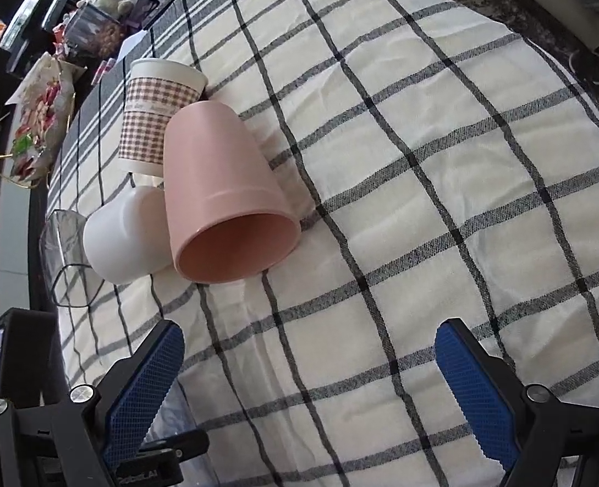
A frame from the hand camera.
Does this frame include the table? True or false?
true
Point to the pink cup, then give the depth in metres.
(222, 204), 0.16 m
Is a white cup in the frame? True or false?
true
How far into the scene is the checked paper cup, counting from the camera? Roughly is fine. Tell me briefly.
Estimated at 0.23 m.
